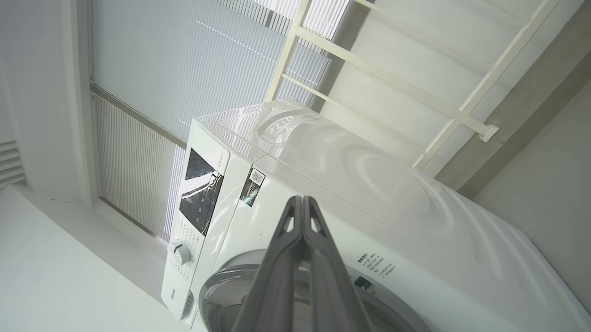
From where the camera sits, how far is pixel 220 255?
0.428m

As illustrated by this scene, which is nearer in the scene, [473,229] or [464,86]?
[473,229]

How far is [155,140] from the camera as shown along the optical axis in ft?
5.795

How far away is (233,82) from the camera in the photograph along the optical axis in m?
1.379

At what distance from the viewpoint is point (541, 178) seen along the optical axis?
0.682 m

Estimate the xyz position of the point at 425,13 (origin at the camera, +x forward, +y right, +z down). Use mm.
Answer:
(879, 516, -606)

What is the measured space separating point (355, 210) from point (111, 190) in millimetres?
2619

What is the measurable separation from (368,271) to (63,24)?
228.3 centimetres

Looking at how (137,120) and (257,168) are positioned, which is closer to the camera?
(257,168)

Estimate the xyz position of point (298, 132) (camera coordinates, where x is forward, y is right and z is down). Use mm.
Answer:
(480, 7, -71)

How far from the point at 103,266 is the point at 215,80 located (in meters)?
1.398

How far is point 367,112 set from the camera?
108.9cm

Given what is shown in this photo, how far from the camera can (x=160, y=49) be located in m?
1.459

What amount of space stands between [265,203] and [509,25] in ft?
3.674

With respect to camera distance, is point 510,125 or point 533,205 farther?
point 510,125

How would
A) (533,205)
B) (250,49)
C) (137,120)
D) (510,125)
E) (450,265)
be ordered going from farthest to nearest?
(137,120) → (250,49) → (510,125) → (533,205) → (450,265)

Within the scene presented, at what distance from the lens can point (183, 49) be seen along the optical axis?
1.403 meters

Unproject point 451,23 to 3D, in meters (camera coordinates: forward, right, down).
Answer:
(0.859, 0.608, -0.556)

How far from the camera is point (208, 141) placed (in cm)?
35.1

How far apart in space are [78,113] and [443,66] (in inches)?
94.98

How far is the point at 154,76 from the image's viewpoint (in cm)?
155.8

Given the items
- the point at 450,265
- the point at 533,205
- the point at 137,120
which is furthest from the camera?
the point at 137,120

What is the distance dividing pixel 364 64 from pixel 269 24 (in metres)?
0.587
